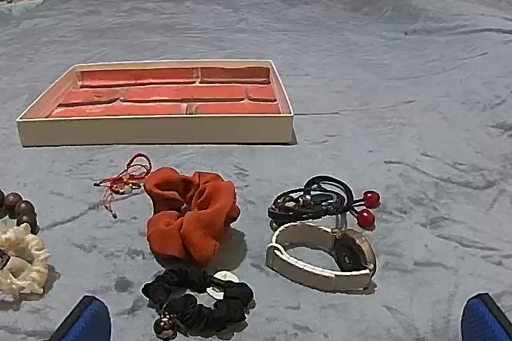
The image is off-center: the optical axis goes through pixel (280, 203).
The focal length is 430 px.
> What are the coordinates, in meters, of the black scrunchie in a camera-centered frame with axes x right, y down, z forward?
-0.063, 0.082, 0.252
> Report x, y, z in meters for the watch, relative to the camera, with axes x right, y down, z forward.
0.056, 0.060, 0.315
